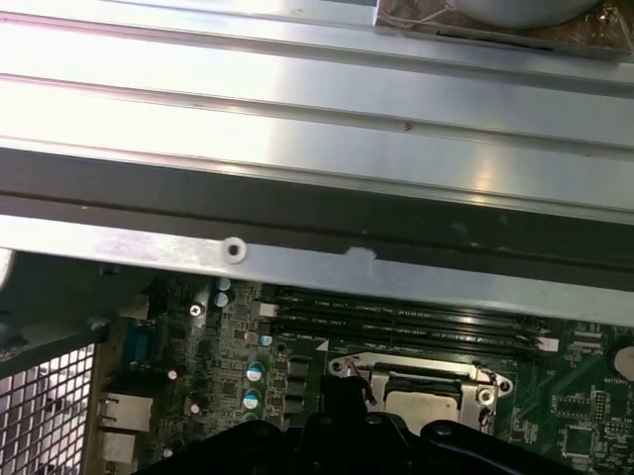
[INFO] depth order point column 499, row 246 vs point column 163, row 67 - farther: Point column 163, row 67
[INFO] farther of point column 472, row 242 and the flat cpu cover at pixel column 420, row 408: The flat cpu cover at pixel column 420, row 408
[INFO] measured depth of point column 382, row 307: 216mm
